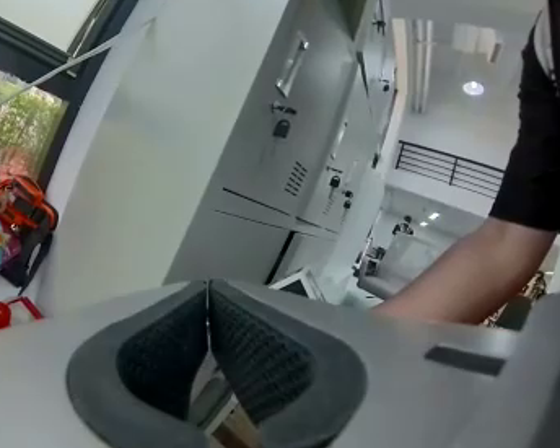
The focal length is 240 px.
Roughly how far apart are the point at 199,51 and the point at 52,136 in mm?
625

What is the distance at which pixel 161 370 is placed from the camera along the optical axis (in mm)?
78

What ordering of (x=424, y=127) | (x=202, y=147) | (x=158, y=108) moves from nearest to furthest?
(x=202, y=147) → (x=158, y=108) → (x=424, y=127)

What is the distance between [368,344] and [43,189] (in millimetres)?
932

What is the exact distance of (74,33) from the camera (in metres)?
0.462

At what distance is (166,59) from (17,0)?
650 mm

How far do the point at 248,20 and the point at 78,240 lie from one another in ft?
1.770

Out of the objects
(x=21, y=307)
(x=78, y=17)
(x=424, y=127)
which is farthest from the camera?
(x=424, y=127)

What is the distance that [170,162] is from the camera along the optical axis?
0.323m

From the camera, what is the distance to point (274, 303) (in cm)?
9.6

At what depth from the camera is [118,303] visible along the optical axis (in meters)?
0.078

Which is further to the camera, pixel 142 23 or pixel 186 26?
pixel 142 23

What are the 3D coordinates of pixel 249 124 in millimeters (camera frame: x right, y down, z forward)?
(-36, -131, 307)

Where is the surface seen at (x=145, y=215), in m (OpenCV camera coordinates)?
(-0.197, -0.006, 0.330)

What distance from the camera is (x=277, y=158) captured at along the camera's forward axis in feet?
1.320

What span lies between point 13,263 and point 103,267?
1.504ft

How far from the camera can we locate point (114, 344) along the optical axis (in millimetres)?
57

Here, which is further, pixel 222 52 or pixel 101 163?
pixel 101 163

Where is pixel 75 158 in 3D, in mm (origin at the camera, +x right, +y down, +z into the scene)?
(-568, -162, 516)

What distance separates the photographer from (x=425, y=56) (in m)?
4.441

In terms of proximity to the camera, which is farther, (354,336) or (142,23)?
(142,23)

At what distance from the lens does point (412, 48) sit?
432.9 cm
